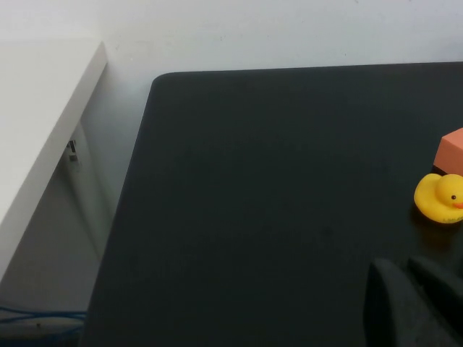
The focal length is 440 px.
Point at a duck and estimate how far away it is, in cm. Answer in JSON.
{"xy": [439, 196], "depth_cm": 42.4}
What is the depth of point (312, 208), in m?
0.452
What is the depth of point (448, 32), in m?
0.678
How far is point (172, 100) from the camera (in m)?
0.643
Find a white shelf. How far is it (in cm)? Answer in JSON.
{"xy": [37, 123], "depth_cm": 53.1}
